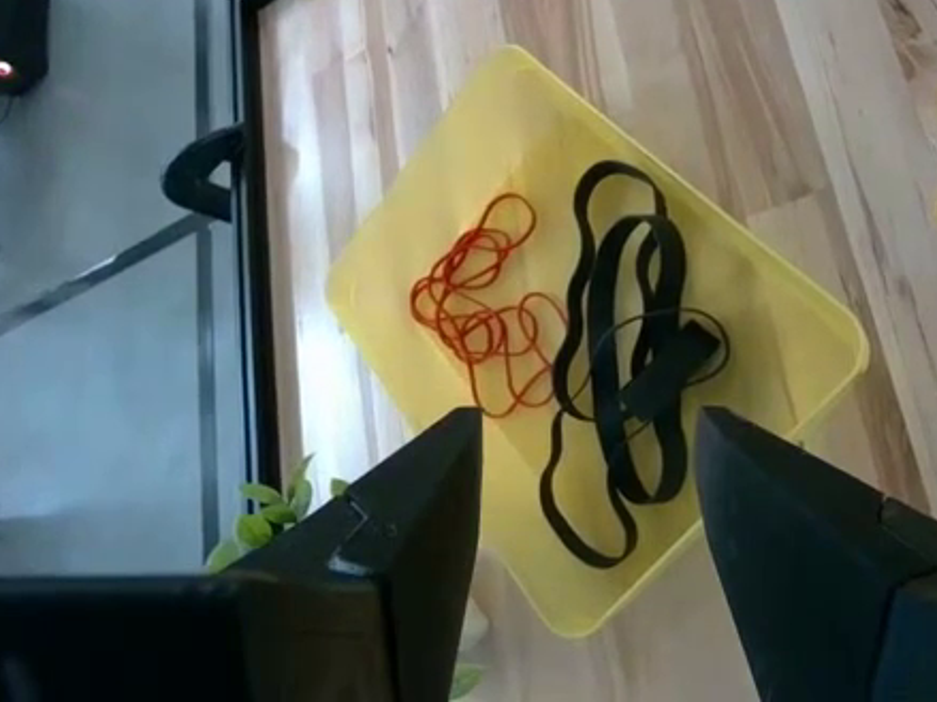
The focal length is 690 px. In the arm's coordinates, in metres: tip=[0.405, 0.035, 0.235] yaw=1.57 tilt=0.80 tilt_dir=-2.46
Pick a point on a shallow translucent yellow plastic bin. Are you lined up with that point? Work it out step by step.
Shallow translucent yellow plastic bin: at (517, 139)
Spot straight below the gripper: (860, 475)
Error right in the image ≈ -0.166 m
Error up in the image ≈ 0.200 m
Image right, in the arm's axes = (cos(yaw), sin(yaw)) = (cos(1.57), sin(1.57)) = (0.001, 1.000)
Image up, in the arm's axes = (-sin(yaw), cos(yaw)) = (-1.000, 0.001)
Move = error right × image right + error up × image up = -0.166 × (0.001, 1.000) + 0.200 × (-1.000, 0.001) = (-0.200, -0.166) m
Target = tip + move = (0.405, 0.035) + (-0.200, -0.166) = (0.205, -0.131) m
Distance to move = √((-0.200)² + (-0.166)²) = 0.260 m
Lined up (within 0.02 m)? 0.260 ≥ 0.02, so no
